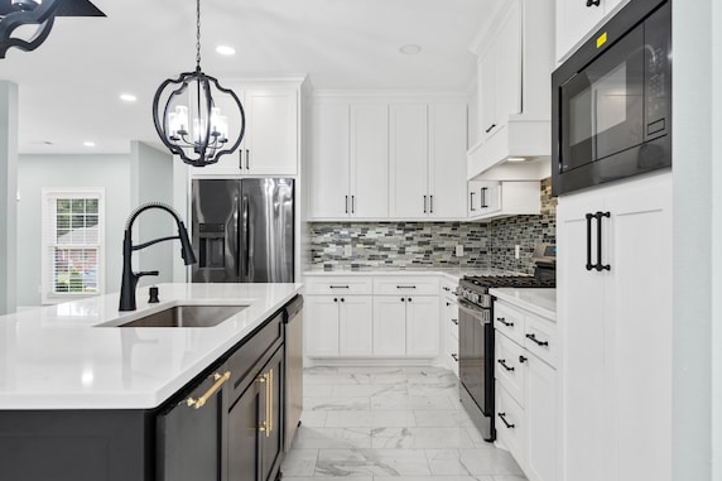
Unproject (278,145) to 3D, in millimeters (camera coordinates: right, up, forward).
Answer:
(-772, 885, 4167)

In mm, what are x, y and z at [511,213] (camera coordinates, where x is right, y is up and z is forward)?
(1155, 202, 3384)

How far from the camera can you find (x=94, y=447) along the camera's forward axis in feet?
2.72

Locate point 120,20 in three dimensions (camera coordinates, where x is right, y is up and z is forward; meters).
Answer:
(-1.66, 1.52, 3.10)

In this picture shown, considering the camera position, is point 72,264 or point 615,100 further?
point 72,264

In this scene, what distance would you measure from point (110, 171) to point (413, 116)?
18.9 ft

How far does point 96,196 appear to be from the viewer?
25.2 ft

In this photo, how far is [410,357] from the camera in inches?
169

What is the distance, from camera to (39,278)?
300 inches

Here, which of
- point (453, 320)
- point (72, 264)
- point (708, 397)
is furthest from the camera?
point (72, 264)

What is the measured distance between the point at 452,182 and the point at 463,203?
0.81ft

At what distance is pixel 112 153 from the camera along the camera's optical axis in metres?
7.64

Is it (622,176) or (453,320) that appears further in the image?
(453,320)

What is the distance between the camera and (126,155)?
7.70m

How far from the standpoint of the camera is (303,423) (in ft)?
9.61

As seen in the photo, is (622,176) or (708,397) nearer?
(708,397)

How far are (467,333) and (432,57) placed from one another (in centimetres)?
227

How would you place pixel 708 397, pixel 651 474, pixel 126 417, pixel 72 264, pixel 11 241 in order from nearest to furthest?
pixel 708 397 → pixel 126 417 → pixel 651 474 → pixel 11 241 → pixel 72 264

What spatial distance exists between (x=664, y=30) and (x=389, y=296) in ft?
11.3

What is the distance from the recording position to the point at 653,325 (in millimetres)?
1095

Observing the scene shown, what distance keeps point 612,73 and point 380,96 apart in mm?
3404

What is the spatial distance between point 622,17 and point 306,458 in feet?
7.87

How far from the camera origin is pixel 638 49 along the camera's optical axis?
1161mm
